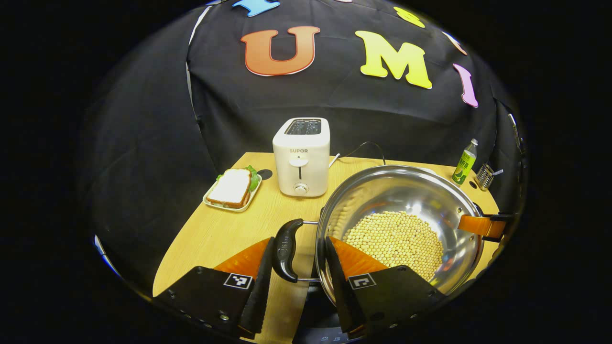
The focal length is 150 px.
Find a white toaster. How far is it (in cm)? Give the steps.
Location: (300, 141)
Edge pixels: (274, 157), (329, 157)
Span in pixels = 329 - 274 = 55 px
Physical span: about 11.0 cm
Distance from the camera = focal length * physical span / span in pixels = 150 * 11.0 / 55 = 30.0 cm
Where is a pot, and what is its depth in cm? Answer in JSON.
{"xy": [394, 188], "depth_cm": 21.8}
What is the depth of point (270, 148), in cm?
62.3
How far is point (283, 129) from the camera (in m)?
0.348
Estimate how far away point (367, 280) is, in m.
0.060
